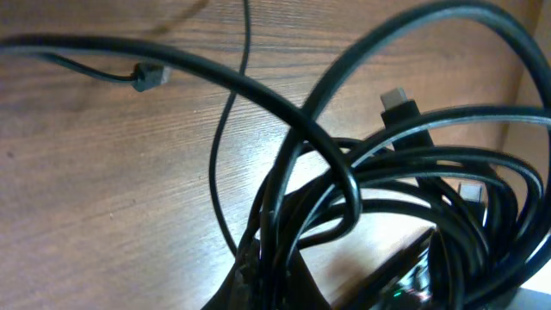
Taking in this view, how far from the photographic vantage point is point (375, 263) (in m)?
0.424

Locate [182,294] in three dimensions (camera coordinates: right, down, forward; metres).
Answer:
(-0.074, 0.109, 0.219)

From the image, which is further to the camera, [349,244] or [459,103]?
[459,103]

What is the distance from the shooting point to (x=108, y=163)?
162 millimetres

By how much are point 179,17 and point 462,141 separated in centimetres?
54.7

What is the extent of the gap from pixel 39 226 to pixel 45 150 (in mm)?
42

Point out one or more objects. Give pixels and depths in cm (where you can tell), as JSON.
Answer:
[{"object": "small plug", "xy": [148, 77], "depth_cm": 15.9}, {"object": "cords", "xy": [345, 172]}, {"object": "flat plug", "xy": [398, 102]}]

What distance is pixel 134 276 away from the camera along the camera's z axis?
0.191 meters

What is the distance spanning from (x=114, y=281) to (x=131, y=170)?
0.077 meters

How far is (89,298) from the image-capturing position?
17.5 cm

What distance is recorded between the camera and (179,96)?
0.177m

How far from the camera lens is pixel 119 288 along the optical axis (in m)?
0.186

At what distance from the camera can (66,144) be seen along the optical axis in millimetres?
147

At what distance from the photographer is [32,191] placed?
5.64 inches

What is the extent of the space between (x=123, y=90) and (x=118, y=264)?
11.2 cm

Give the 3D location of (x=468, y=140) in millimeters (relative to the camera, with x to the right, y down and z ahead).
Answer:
(378, -29, 543)
